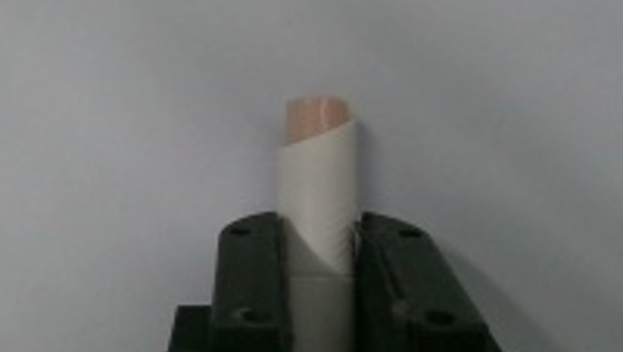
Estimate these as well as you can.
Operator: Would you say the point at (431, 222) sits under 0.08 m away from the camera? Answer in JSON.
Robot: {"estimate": false}
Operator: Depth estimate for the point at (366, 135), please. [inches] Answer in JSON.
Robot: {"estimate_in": 5}
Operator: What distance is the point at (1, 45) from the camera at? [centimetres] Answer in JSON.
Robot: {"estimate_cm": 12}
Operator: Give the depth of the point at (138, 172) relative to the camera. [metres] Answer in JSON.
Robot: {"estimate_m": 0.12}
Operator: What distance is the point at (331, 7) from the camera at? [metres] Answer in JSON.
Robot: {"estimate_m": 0.12}
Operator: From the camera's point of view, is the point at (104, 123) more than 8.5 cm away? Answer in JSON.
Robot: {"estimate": true}
